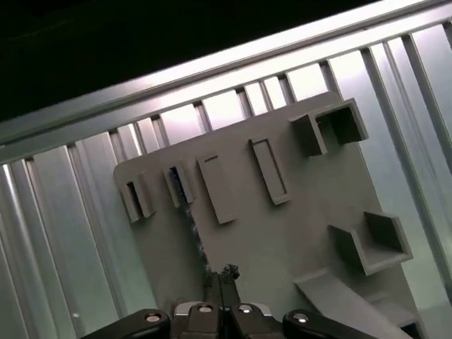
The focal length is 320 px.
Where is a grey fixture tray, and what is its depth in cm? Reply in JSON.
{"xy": [265, 193], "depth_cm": 26.9}
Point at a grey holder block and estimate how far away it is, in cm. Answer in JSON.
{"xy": [375, 247], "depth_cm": 25.4}
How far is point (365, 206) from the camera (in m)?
0.268
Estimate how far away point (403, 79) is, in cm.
28.0
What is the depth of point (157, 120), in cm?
28.2
